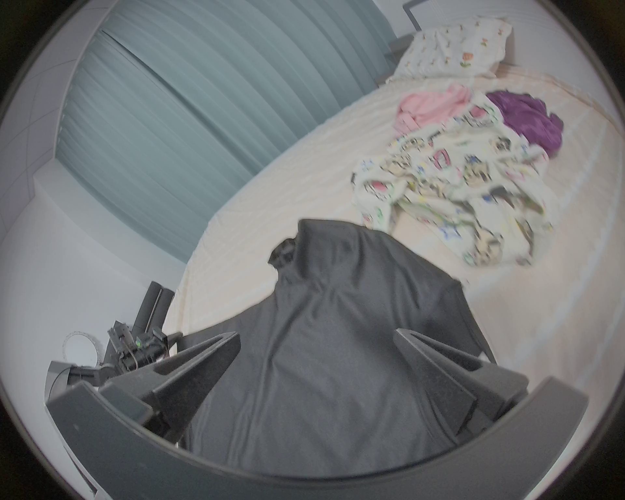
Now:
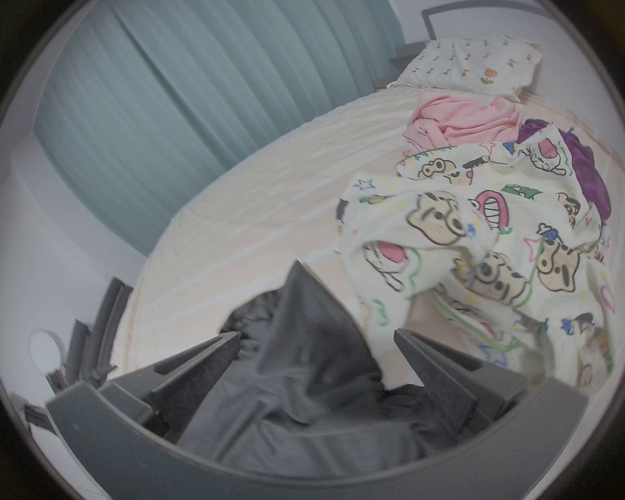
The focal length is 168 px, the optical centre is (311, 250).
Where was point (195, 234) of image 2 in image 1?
[241, 224]
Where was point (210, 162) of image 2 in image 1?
[238, 170]
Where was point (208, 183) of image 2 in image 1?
[238, 188]
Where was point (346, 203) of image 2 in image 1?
[355, 174]
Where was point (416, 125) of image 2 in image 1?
[399, 118]
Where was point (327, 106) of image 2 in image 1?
[336, 107]
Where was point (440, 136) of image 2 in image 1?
[413, 123]
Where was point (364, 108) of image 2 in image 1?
[368, 106]
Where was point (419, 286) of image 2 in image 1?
[393, 197]
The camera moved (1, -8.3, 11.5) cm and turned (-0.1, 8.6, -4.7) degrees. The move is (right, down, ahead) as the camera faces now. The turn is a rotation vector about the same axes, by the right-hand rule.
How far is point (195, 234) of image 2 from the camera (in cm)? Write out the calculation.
Match in image 1: (241, 224)
Lens distortion: too large to triangulate
Depth ≈ 48.5 cm
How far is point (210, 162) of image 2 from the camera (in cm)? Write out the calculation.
Match in image 1: (238, 170)
Lens distortion: too large to triangulate
Depth ≈ 108.9 cm
